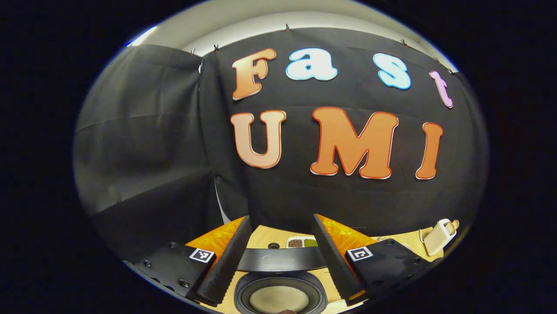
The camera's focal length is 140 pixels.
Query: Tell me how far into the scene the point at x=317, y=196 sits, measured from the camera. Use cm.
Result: 60.5 centimeters.
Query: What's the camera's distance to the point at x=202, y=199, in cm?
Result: 81.1 centimeters.
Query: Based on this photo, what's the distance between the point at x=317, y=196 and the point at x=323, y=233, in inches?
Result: 20.9 inches.
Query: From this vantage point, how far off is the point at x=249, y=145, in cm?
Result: 71.8 centimeters.
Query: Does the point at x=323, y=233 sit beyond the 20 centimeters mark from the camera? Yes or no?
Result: No.
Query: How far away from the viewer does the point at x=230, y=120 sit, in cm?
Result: 75.1 centimeters.
